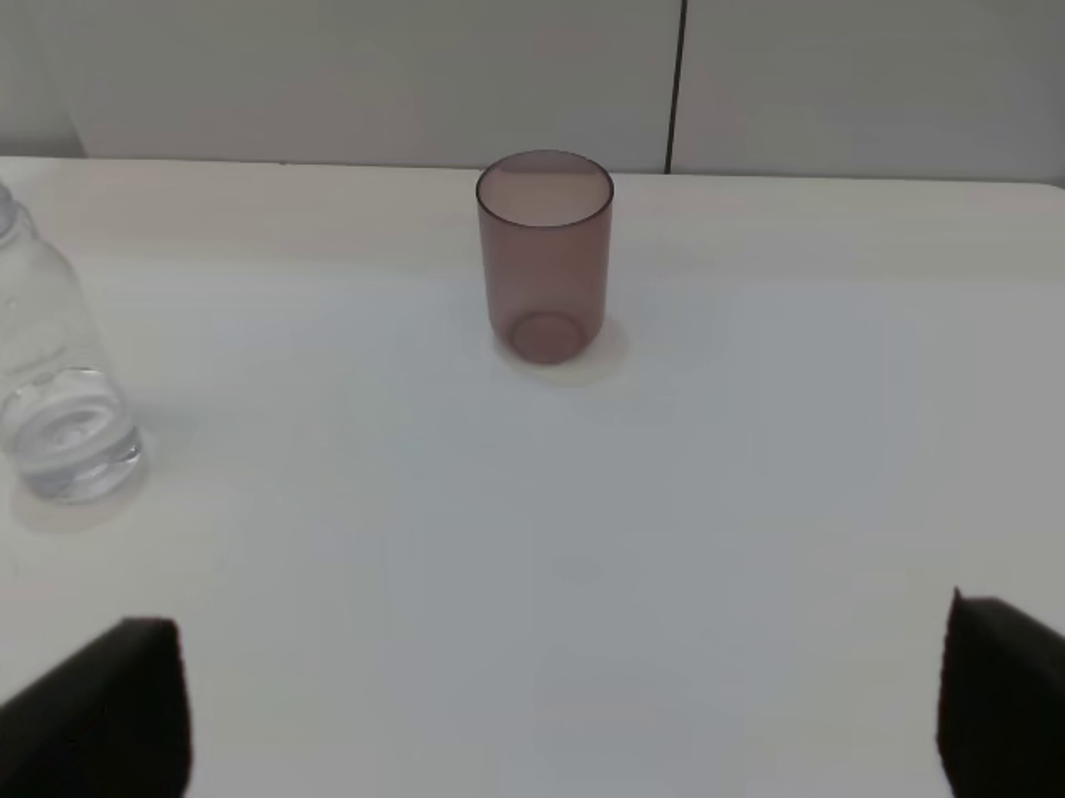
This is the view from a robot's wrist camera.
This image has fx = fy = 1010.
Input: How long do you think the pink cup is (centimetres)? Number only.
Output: 11.5
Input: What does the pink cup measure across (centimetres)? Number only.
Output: 6.5
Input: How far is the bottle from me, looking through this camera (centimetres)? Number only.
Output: 45.1
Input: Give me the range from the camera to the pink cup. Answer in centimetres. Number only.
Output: 50.0
